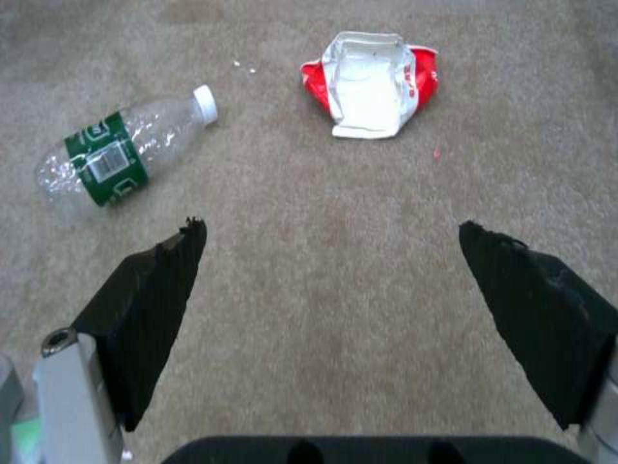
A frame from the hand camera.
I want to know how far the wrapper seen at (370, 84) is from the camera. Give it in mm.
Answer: Approx. 347 mm.
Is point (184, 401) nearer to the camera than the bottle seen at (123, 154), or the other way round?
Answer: Point (184, 401).
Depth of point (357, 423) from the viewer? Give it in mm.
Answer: Approx. 241 mm.
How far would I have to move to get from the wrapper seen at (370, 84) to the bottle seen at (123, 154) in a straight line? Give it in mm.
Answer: Approx. 266 mm.
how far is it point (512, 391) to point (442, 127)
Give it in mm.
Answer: Approx. 212 mm.
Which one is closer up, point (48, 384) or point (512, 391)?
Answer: Point (48, 384).
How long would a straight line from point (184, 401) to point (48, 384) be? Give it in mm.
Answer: Approx. 223 mm.
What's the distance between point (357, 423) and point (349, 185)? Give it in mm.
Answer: Approx. 173 mm.
